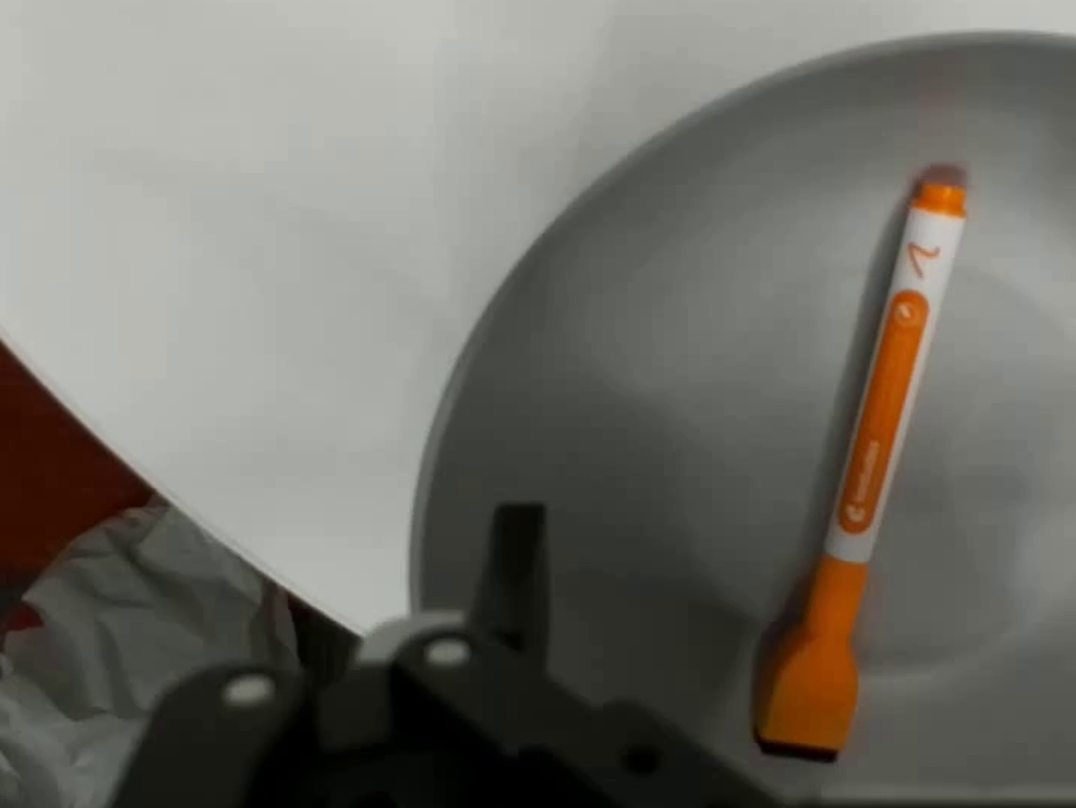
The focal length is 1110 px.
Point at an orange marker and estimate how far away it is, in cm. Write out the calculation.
Pixel: (805, 693)
Opposite edges: (793, 753), (923, 176)
Size in pixels = sqrt((923 - 793)**2 + (753 - 176)**2) = 591 px
Physical size ~ 11.6 cm
Distance = focal length * physical size / size in pixels = 1110 * 11.6 / 591 = 21.8 cm
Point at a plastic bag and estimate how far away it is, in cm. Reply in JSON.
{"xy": [146, 610], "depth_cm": 87.2}
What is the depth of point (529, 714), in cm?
10.0
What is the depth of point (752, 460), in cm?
22.9
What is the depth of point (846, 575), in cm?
21.9
